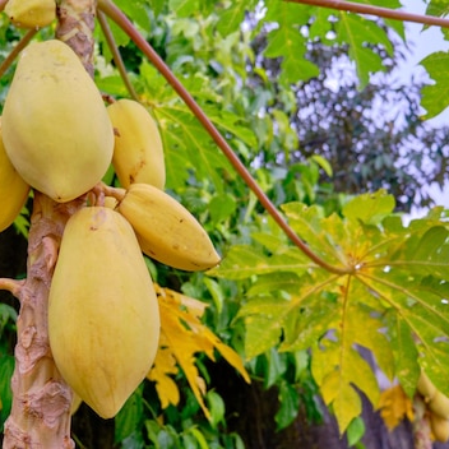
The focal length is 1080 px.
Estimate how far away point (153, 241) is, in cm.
123.4
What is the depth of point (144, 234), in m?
1.233
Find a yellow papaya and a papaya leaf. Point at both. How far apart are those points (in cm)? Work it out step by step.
Yellow papaya: at (102, 309), depth: about 111.4 cm
Papaya leaf: at (365, 302), depth: about 184.3 cm
Gap across the image: about 45.7 cm
Depth gap = 184.3 - 111.4 = 72.9 cm
Distance = sqrt(gap across the image^2 + depth gap^2) = sqrt(45.7^2 + 72.9^2) = 86.0 cm
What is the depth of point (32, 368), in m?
1.170
